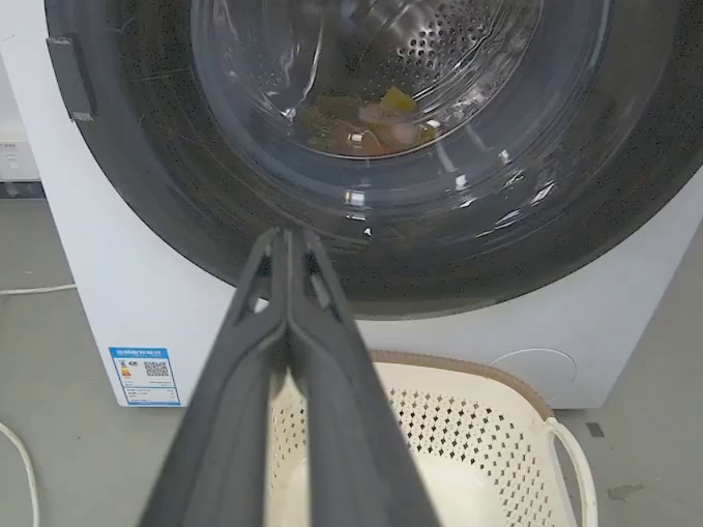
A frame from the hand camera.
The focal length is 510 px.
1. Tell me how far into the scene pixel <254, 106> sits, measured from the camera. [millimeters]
429
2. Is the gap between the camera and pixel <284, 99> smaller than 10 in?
no
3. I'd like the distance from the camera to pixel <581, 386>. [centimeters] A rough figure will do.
65
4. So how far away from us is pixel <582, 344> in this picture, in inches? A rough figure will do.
24
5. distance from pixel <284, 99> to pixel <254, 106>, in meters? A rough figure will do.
0.03
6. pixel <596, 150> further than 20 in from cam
no
